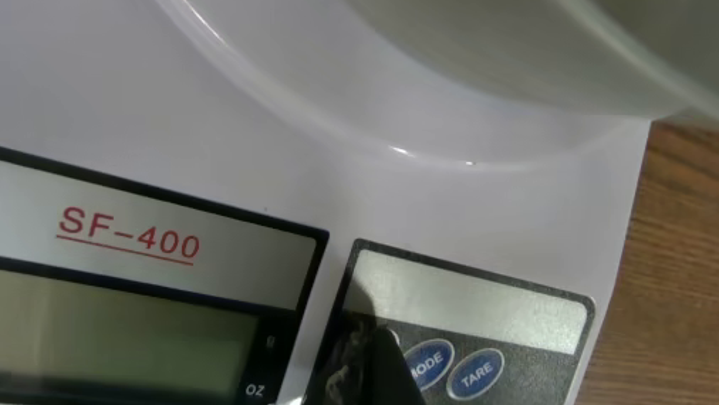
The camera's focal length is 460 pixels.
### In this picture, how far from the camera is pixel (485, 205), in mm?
106 mm

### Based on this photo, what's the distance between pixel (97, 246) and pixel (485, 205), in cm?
7.9 cm

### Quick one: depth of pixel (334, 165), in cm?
9.4 cm

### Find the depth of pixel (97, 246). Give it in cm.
8.2 cm

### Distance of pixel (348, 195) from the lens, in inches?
3.8 in

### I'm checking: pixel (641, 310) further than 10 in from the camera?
nope

